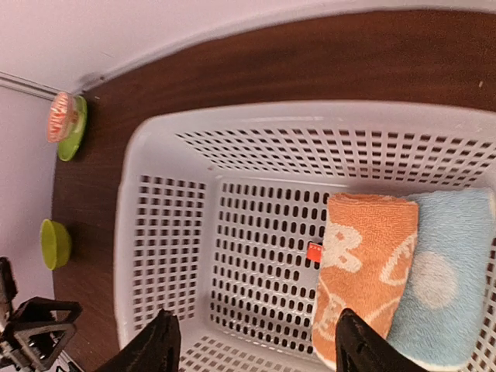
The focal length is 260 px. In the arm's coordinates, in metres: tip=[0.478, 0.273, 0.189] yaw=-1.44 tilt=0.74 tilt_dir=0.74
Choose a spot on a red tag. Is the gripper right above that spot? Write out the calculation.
Red tag: pixel (314, 253)
Where the gripper would land: (323, 276)
Error right in the picture ~ -0.019 m
Error up in the picture ~ 0.015 m
Picture right, in the arm's axes = (cos(yaw), sin(yaw)) = (cos(-1.44), sin(-1.44)) = (0.130, -0.991)
Picture up, in the arm's axes = (-sin(yaw), cos(yaw)) = (0.991, 0.130)
Move = error right * picture right + error up * picture up = -0.019 * (0.130, -0.991) + 0.015 * (0.991, 0.130) = (0.012, 0.021) m
Goal = tip + move = (0.478, 0.273) + (0.012, 0.021) = (0.490, 0.294) m
Distance to move = sqrt(0.012**2 + 0.021**2) = 0.024 m
Lined up (within 0.02 m)? 0.024 >= 0.02, so no
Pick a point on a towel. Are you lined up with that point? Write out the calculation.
Towel: pixel (370, 229)
Where the gripper would land: (323, 276)
Error right in the picture ~ 0.038 m
Error up in the picture ~ 0.036 m
Picture right, in the arm's axes = (cos(yaw), sin(yaw)) = (cos(-1.44), sin(-1.44)) = (0.130, -0.991)
Picture up, in the arm's axes = (-sin(yaw), cos(yaw)) = (0.991, 0.130)
Move = error right * picture right + error up * picture up = 0.038 * (0.130, -0.991) + 0.036 * (0.991, 0.130) = (0.041, -0.033) m
Goal = tip + move = (0.478, 0.273) + (0.041, -0.033) = (0.519, 0.240) m
Distance to move = sqrt(0.041**2 + (-0.033)**2) = 0.053 m
Lined up (within 0.02 m)? 0.053 >= 0.02, so no
